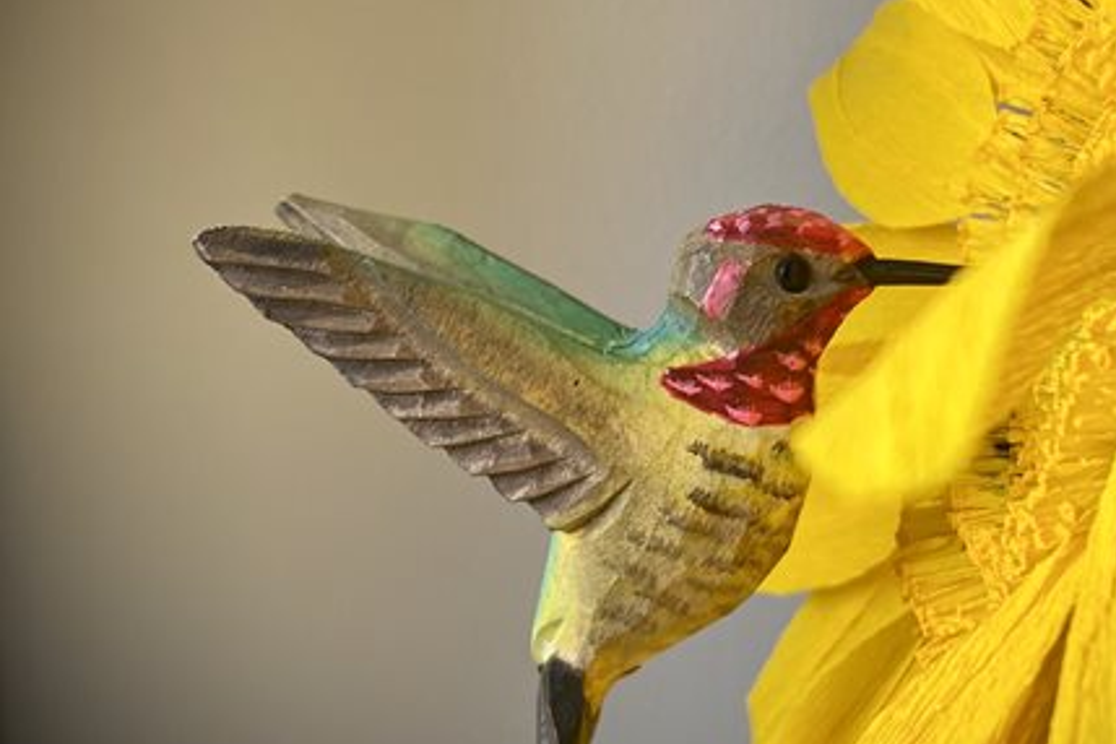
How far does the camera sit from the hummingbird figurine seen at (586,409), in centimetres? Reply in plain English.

The camera sees the hummingbird figurine seen at (586,409) at a depth of 29.7 centimetres.

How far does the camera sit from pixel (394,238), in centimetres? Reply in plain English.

The camera sees pixel (394,238) at a depth of 31.2 centimetres.

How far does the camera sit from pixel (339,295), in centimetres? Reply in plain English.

The camera sees pixel (339,295) at a depth of 29.5 centimetres.

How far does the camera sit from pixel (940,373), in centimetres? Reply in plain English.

The camera sees pixel (940,373) at a depth of 22.5 centimetres.

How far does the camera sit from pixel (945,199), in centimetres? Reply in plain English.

The camera sees pixel (945,199) at a depth of 35.1 centimetres.

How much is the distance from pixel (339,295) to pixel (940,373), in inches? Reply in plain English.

The direct distance between pixel (339,295) and pixel (940,373) works out to 3.8 inches.

